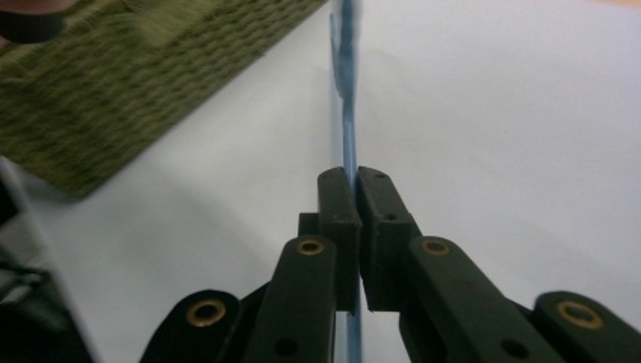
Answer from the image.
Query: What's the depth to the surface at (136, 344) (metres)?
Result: approximately 0.229 metres
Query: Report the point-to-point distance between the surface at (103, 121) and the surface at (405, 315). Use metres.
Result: approximately 0.314 metres
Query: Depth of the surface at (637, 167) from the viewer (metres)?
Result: approximately 0.218 metres
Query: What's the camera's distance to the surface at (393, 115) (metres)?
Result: approximately 0.286 metres
